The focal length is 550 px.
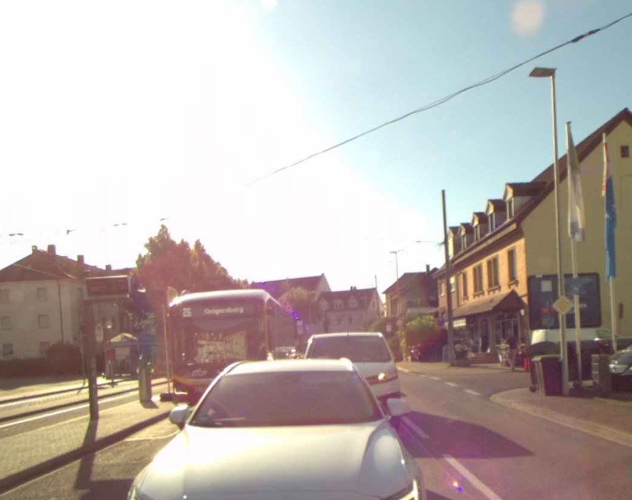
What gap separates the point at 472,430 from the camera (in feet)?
33.3

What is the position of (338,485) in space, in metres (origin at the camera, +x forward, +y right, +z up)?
(3.02, 0.13, -1.37)

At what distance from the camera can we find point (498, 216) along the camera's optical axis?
3432 cm

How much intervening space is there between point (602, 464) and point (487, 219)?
105 ft

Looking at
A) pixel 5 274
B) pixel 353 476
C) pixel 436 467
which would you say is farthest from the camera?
pixel 5 274

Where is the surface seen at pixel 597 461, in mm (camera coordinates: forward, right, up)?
(7139, 3935, -2923)

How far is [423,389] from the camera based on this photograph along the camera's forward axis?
18650 millimetres

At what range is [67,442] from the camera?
32.6 ft

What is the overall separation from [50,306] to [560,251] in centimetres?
5173

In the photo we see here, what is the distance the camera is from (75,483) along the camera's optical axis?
7.12m

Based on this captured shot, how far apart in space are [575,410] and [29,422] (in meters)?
14.0

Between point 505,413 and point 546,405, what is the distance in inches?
43.1

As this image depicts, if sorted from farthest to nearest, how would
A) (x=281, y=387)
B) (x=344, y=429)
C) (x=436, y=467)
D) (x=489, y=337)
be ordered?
(x=489, y=337), (x=436, y=467), (x=344, y=429), (x=281, y=387)

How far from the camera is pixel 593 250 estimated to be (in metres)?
28.9

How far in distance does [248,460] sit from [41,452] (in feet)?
23.2

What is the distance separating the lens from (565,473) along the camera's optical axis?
6514mm

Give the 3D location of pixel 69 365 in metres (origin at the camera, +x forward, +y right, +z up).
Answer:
(50.53, -22.79, -10.81)

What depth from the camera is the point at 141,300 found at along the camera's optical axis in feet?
178

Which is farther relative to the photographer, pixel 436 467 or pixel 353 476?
pixel 436 467

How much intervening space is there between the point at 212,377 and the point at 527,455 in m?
8.41

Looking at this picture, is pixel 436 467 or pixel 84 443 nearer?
pixel 436 467

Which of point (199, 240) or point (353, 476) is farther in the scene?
point (199, 240)

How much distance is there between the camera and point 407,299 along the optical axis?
245 feet
